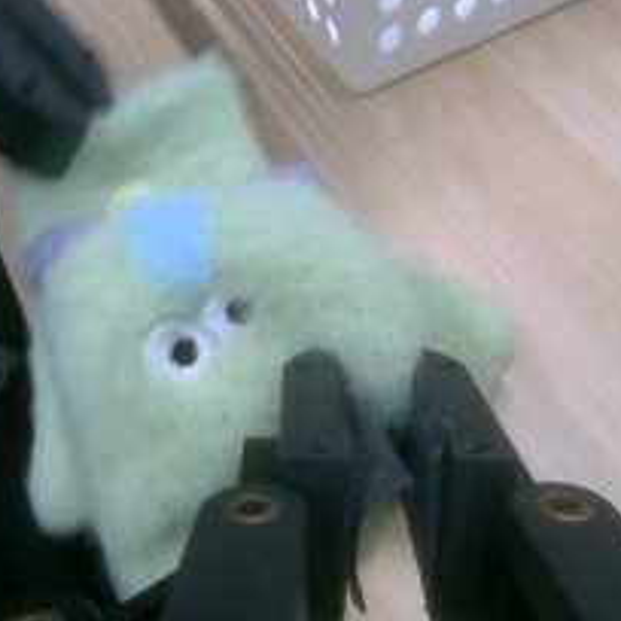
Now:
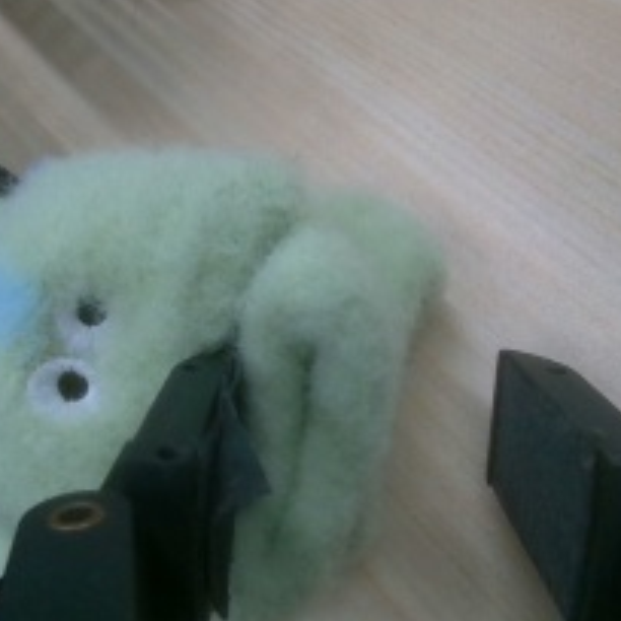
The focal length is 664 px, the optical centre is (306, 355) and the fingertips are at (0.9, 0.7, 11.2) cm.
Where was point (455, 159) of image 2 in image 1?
[528, 278]
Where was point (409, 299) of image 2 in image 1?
[493, 366]
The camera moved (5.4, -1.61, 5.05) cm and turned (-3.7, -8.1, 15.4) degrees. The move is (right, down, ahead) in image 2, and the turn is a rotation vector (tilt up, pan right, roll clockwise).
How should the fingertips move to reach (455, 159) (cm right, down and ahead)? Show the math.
Match in image 1: (528, 278)
Lens distortion: small
Corrected for the turn = (528, 278) rotated by (3.7, 8.1, -15.4) degrees = (604, 155)
Shift in x = 604 − 455 = 149 px
Pixels from centre = 604 − 306 = 298 px
Depth = (focal length × move right − pixels from centre × move ahead) / shift = (664 × 5.4 − 298 × 5.05) / 149 = (3585.6 − 1504.9) / 149 = 2080.7 / 149 = 14.0 cm
Right of the camera = (x − centre x) × depth / focal length = (455 − 306) × 14.0 / 664 = 3.1 cm
Down from the camera = (y − centre y) × depth / focal length = (159 − 355) × 14.0 / 664 = -4.1 cm
From the fingertips = (right, down, depth) − fingertips = (3.1, -4.1, 14.0) − (0.9, 0.7, 11.2) = (2.2, -4.8, 2.8) cm
Between the fingers? no
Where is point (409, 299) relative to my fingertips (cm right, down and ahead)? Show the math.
Match in image 1: (493, 366)
Lens distortion: small
Corrected for the turn = (493, 366) rotated by (3.7, 8.1, -15.4) degrees = (589, 257)
Shift in x = 589 − 409 = 180 px
Pixels from centre = 589 − 306 = 283 px
Depth = (focal length × move right − pixels from centre × move ahead) / shift = (664 × 5.4 − 283 × 5.05) / 180 = (3585.6 − 1429.15) / 180 = 2156.45 / 180 = 12.0 cm
Right of the camera = (x − centre x) × depth / focal length = (409 − 306) × 12.0 / 664 = 1.9 cm
Down from the camera = (y − centre y) × depth / focal length = (299 − 355) × 12.0 / 664 = -1.0 cm
From the fingertips = (right, down, depth) − fingertips = (1.9, -1.0, 12.0) − (0.9, 0.7, 11.2) = (1.0, -1.7, 0.8) cm
Between the fingers? maybe
